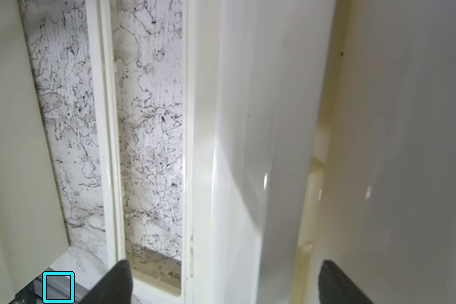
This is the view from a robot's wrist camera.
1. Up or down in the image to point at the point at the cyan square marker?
The gripper should go down.
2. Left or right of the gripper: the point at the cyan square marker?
Left for the point at the cyan square marker.
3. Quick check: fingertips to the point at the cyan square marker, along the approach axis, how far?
Close to 5.0 inches.
